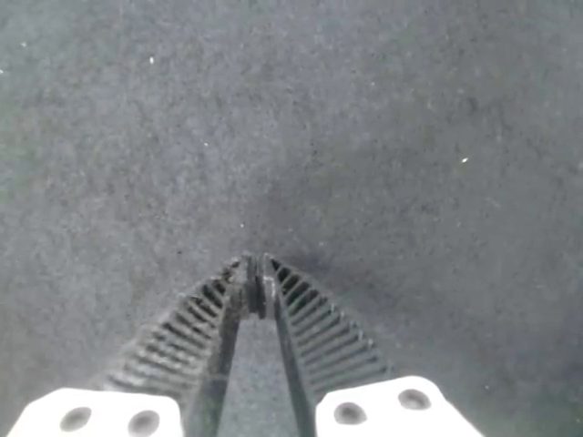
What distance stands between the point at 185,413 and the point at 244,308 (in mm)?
45

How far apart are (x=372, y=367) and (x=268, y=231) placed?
5.8 cm

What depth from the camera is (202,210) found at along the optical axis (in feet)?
0.43

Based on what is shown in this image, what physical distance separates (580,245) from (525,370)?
1.68 inches

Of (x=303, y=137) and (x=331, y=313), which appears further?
(x=303, y=137)

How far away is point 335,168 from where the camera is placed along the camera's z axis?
13.0 centimetres

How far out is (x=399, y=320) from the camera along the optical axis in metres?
0.13

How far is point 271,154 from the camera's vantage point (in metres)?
0.13

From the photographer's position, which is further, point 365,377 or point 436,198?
point 436,198

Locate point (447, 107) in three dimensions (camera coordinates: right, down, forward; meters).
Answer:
(0.050, -0.032, 0.128)

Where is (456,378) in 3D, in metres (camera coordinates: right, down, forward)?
(0.054, 0.053, 0.131)

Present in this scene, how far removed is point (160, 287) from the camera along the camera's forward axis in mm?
133

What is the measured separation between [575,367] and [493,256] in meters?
0.04

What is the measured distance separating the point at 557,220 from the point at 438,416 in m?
0.09

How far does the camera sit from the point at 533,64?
0.415 ft

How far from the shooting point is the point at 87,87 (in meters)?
0.13

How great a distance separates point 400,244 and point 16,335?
0.13 m

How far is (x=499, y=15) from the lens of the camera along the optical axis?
12.6cm

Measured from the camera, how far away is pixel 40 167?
134mm

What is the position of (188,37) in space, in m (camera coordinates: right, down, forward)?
(-0.031, -0.054, 0.130)

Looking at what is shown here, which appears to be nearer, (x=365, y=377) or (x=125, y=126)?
(x=365, y=377)
